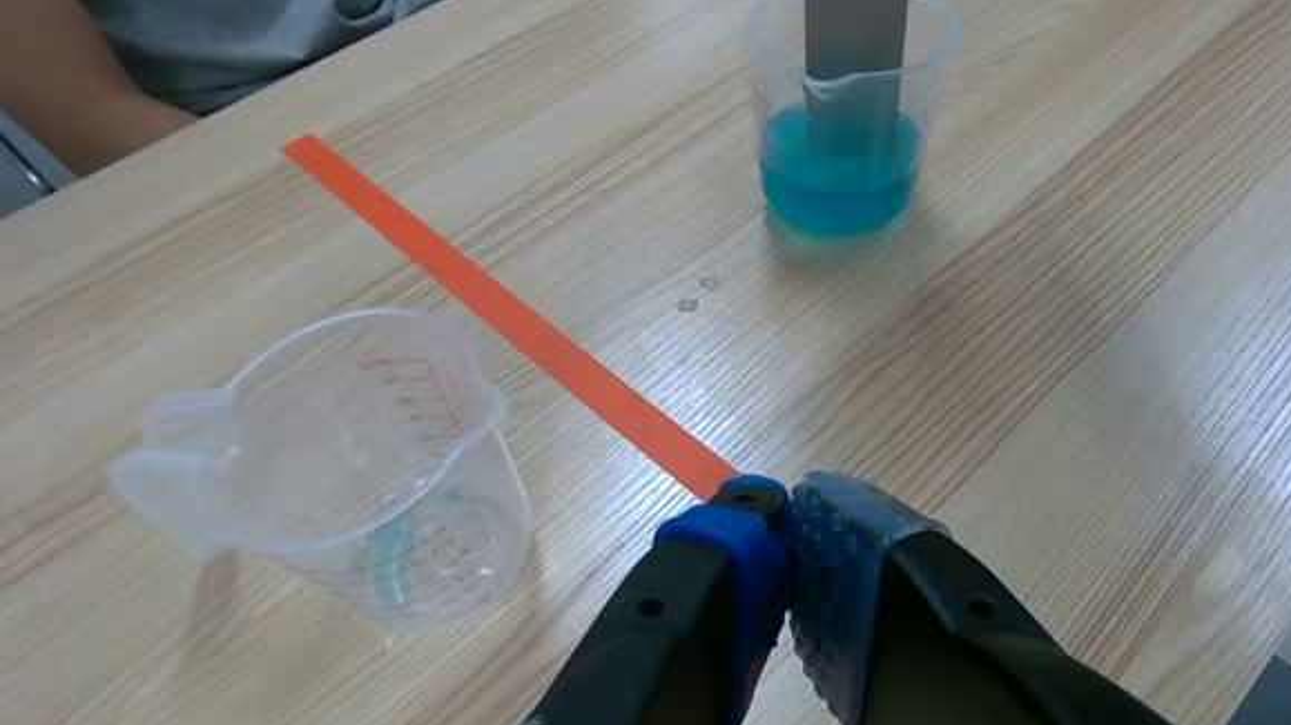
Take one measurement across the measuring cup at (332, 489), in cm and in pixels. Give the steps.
Physical size ≈ 10.3 cm
Endpoints: (265, 353), (399, 625)
Apparent size = √((399 − 265)² + (625 − 353)²) = 303 px
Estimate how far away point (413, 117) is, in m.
0.505
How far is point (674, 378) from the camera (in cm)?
38.7
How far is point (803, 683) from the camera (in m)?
0.307
